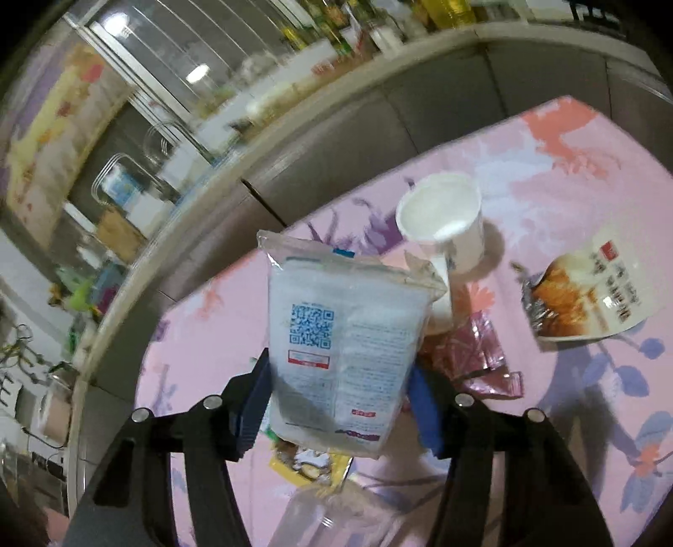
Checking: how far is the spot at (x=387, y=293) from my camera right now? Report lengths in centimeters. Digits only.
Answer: 9.0
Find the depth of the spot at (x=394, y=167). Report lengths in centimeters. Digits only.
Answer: 58.4
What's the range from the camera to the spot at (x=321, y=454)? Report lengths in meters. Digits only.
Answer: 0.173
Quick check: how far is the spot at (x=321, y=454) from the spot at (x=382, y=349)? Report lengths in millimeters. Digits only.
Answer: 135
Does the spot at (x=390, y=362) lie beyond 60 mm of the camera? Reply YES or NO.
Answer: YES
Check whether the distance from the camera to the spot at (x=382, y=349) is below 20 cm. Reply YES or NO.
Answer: YES
